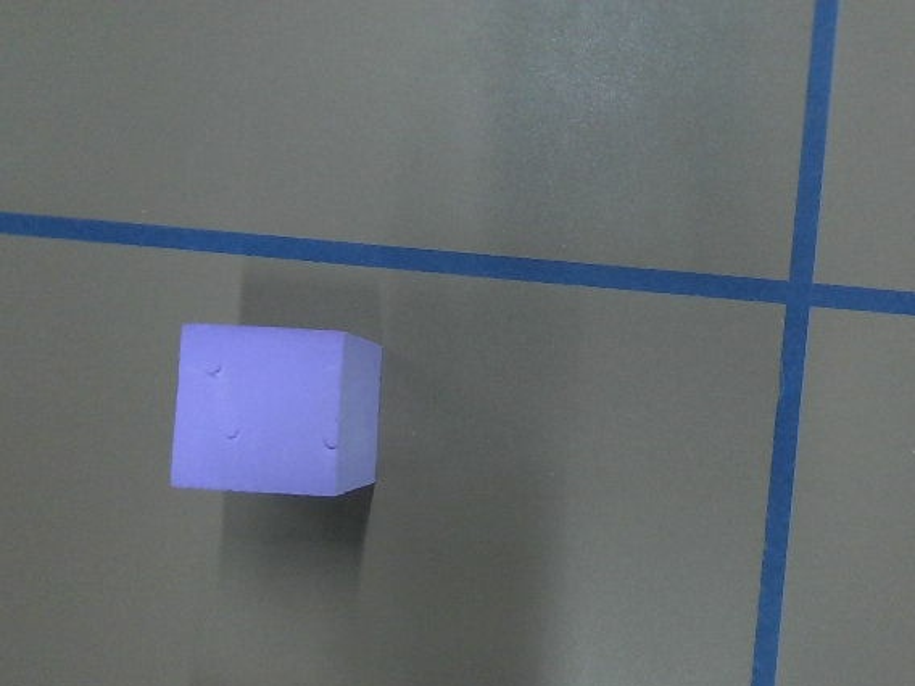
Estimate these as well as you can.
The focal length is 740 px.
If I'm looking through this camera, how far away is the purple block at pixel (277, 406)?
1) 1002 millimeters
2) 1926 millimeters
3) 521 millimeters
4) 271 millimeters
4
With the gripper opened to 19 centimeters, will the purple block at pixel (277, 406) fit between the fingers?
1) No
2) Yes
2
